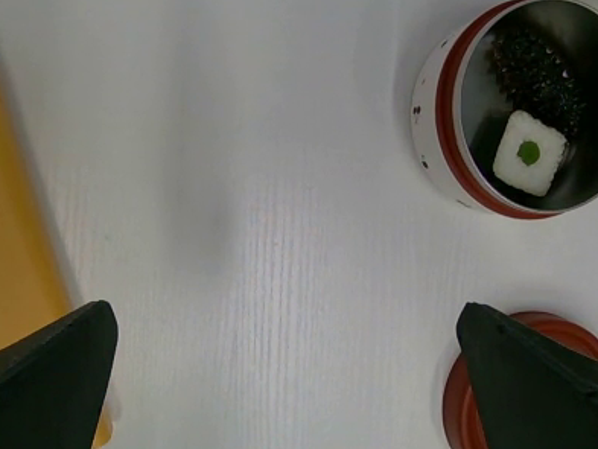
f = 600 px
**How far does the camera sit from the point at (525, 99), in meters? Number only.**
0.338

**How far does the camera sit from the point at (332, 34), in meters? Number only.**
0.329

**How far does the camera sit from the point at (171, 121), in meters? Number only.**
0.313

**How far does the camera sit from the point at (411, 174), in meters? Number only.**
0.345

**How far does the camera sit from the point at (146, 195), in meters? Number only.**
0.312

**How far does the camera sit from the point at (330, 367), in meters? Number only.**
0.342

